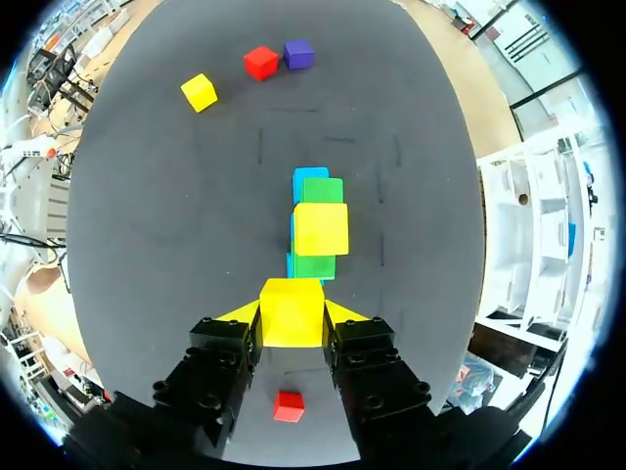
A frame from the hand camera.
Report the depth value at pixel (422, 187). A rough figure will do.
roughly 9 in

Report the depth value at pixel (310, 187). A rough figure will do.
roughly 6 in

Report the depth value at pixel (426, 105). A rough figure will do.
roughly 9 in

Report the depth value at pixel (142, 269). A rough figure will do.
roughly 7 in

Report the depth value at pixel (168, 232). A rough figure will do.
roughly 8 in

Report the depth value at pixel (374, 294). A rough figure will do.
roughly 8 in

